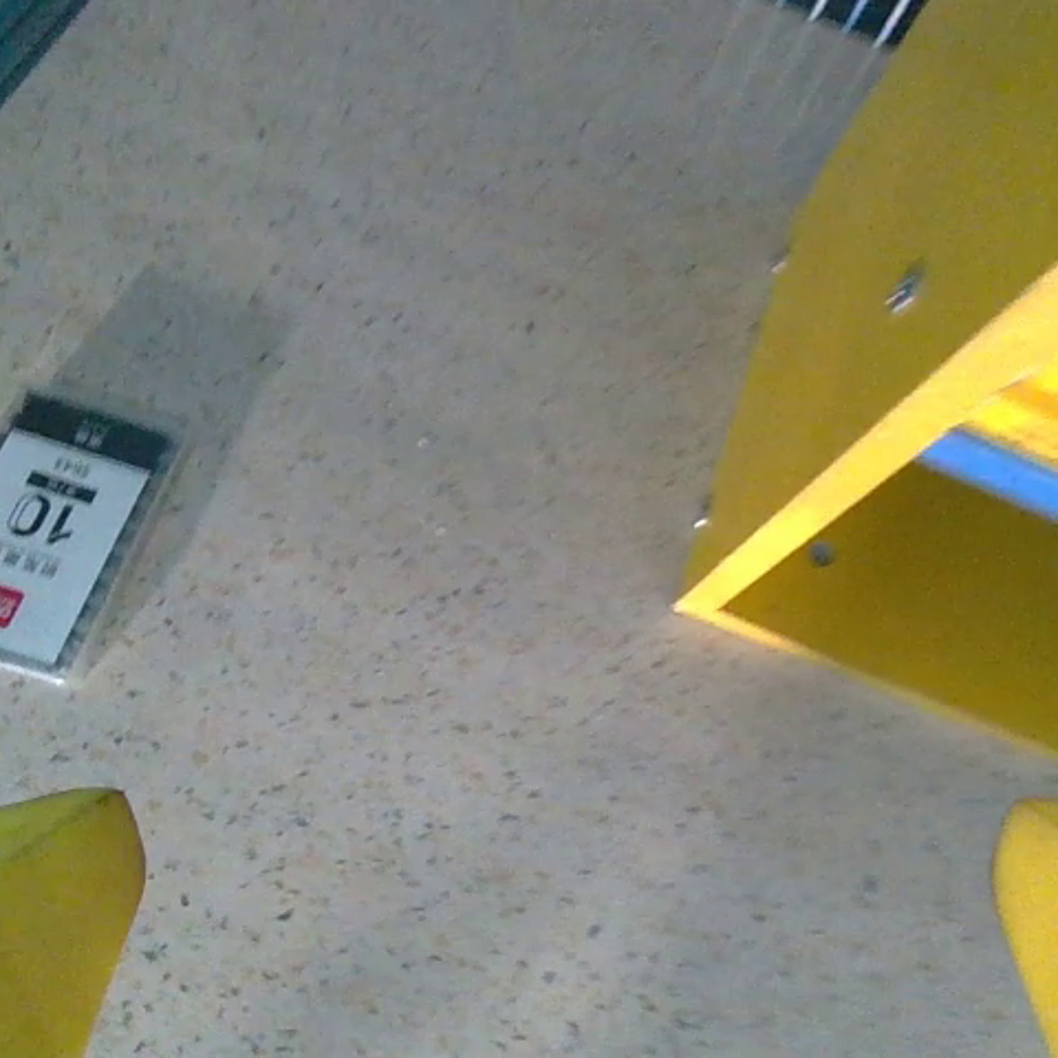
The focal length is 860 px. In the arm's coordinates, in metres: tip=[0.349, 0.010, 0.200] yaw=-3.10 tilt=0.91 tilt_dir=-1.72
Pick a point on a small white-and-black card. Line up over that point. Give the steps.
Small white-and-black card: at (34, 552)
Where the gripper would land: (425, 882)
Offset right in the picture ≈ -0.126 m
Offset up in the picture ≈ 0.091 m
Picture right, in the arm's axes = (cos(yaw), sin(yaw)) = (cos(-3.10), sin(-3.10)) = (-0.999, -0.042)
Picture up, in the arm's axes = (-sin(yaw), cos(yaw)) = (0.042, -0.999)
Move = offset right * picture right + offset up * picture up = -0.126 * (-0.999, -0.042) + 0.091 * (0.042, -0.999) = (0.130, -0.086) m
Target = tip + move = (0.349, 0.010) + (0.130, -0.086) = (0.479, -0.076) m
Length of the move = sqrt(0.130^2 + (-0.086)^2) = 0.156 m
Lined up before the move (within 0.02 m)? 0.156 >= 0.02, so no
